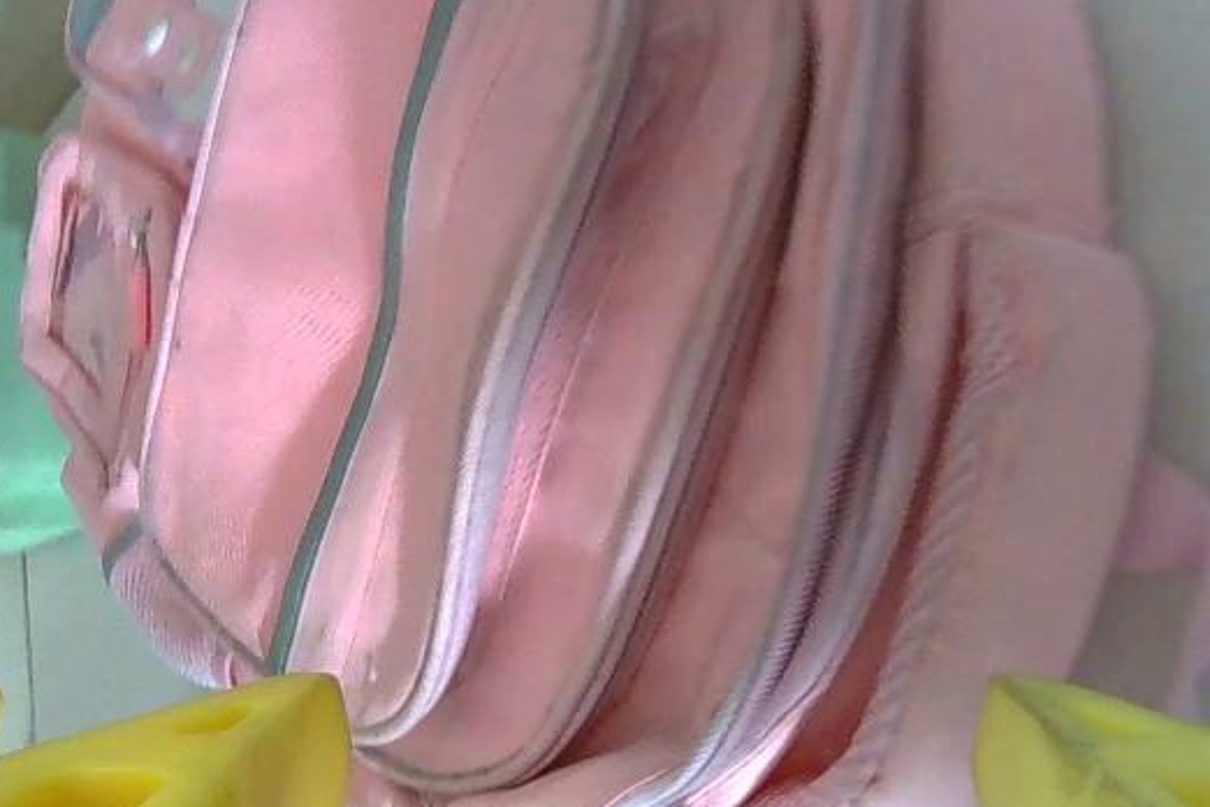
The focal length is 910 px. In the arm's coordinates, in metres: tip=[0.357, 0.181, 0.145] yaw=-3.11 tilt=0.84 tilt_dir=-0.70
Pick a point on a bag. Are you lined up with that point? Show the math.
Bag: pixel (589, 316)
Spot straight below the gripper: (968, 613)
Gap right in the picture ≈ -0.069 m
Gap up in the picture ≈ 0.055 m
Picture right, in the arm's axes = (cos(yaw), sin(yaw)) = (cos(-3.11), sin(-3.11)) = (-1.000, -0.032)
Picture up, in the arm's axes = (-sin(yaw), cos(yaw)) = (0.032, -1.000)
Move = gap right · picture right + gap up · picture up = -0.069 · (-1.000, -0.032) + 0.055 · (0.032, -1.000) = (0.071, -0.053) m
Goal = tip + move = (0.357, 0.181) + (0.071, -0.053) = (0.428, 0.128) m
Length of the move = √(0.071² + (-0.053)²) = 0.089 m
Lined up (within 0.02 m)? 0.089 ≥ 0.02, so no
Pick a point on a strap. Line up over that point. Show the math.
Strap: pixel (1176, 534)
Spot straight below the gripper: (968, 613)
Gap right in the picture ≈ 0.023 m
Gap up in the picture ≈ 0.011 m
Picture right, in the arm's axes = (cos(yaw), sin(yaw)) = (cos(-3.11), sin(-3.11)) = (-1.000, -0.032)
Picture up, in the arm's axes = (-sin(yaw), cos(yaw)) = (0.032, -1.000)
Move = gap right · picture right + gap up · picture up = 0.023 · (-1.000, -0.032) + 0.011 · (0.032, -1.000) = (-0.023, -0.012) m
Goal = tip + move = (0.357, 0.181) + (-0.023, -0.012) = (0.334, 0.169) m
Length of the move = √((-0.023)² + (-0.012)²) = 0.026 m
Lined up already (within 0.02 m)? 0.026 ≥ 0.02, so no
